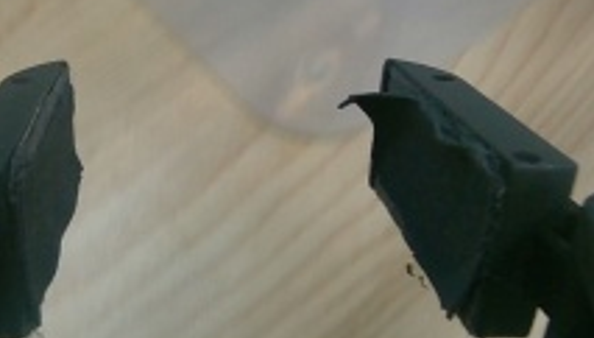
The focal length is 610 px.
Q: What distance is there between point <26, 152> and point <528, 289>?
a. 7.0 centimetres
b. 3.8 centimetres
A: a.
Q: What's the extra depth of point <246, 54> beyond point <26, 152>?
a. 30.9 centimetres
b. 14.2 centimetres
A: b.
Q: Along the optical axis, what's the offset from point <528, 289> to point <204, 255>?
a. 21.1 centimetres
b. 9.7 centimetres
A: b.
